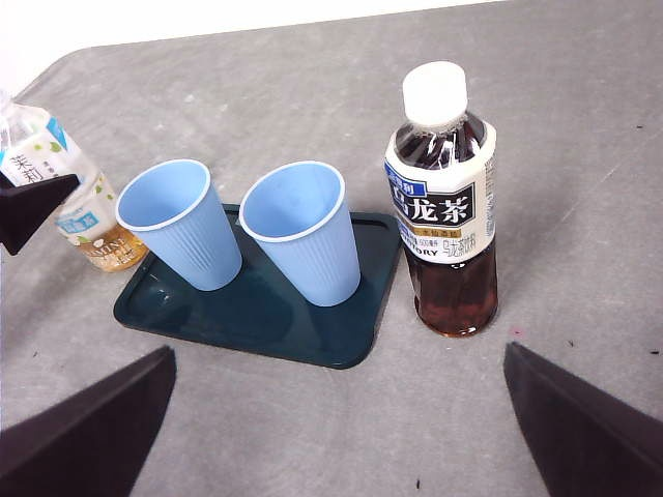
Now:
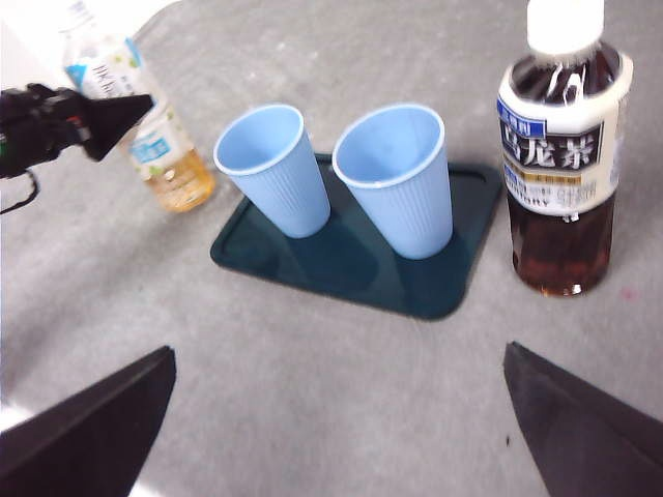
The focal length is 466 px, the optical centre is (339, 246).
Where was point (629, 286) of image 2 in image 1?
[517, 323]
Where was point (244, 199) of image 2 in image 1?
[150, 254]
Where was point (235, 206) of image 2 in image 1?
[142, 260]
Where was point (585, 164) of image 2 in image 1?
[463, 218]
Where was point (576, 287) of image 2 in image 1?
[471, 327]
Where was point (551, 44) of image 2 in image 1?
[425, 116]
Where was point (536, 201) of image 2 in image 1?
[426, 251]
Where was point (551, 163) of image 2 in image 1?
[434, 218]
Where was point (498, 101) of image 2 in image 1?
[385, 164]
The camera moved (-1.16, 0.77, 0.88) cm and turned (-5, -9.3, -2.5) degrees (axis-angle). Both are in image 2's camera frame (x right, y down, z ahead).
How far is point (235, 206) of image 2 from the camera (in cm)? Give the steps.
In image 1: (142, 260)
Lens distortion: small
With the camera's turn undone = (142, 260) rotated by (5, 9.3, 2.5) degrees = (226, 213)
Disparity in x = 226 − 235 = -9 px, too small to triangulate
Estimated depth ≈ 52.5 cm
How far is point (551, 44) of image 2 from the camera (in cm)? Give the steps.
In image 1: (425, 116)
Lens distortion: small
With the camera's turn undone = (425, 116) rotated by (5, 9.3, 2.5) degrees = (517, 70)
Disparity in x = 517 − 551 = -34 px
Pixels from centre = 517 − 339 = 178 px
Depth = (focal length × move right − pixels from centre × move ahead) ÷ disparity = (466 × (-1.16) − 178 × 0.88) ÷ (-34) = (-540.56 − 156.64) ÷ (-34) = -697.2 ÷ (-34) = 20.5 cm
